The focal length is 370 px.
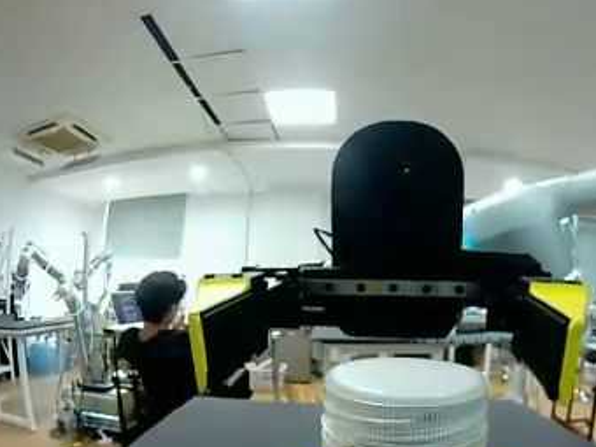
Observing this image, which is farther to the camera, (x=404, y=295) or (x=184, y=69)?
(x=184, y=69)

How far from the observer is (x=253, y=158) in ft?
13.94

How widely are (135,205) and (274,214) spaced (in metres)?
2.44

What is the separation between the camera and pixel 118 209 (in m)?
5.79

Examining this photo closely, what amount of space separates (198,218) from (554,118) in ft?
15.03

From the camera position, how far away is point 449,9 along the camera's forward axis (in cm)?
175.8

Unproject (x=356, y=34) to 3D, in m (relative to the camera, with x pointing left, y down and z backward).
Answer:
(-0.287, -1.230, -2.154)

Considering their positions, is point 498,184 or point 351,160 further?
point 498,184

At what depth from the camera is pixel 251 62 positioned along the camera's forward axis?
8.334 feet

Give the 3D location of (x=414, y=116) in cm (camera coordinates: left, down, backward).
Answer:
(-97.9, -99.7, -315.0)

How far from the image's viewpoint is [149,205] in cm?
562.1

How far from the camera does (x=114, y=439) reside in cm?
215.0

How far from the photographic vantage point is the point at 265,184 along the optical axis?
16.816 feet

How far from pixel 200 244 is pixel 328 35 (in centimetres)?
369.2

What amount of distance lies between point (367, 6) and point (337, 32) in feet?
1.04

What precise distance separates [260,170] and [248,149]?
0.64 m

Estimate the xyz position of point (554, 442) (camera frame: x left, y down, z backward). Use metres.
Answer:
(-0.379, 0.321, -0.387)

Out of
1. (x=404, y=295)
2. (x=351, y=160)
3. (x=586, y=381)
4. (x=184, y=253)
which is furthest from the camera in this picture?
(x=184, y=253)

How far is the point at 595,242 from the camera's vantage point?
13.687ft

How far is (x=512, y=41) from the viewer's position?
1.86 metres

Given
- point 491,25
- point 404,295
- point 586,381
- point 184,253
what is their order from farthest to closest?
point 184,253, point 586,381, point 491,25, point 404,295

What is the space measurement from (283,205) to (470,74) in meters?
3.17

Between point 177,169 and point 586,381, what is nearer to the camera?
point 586,381
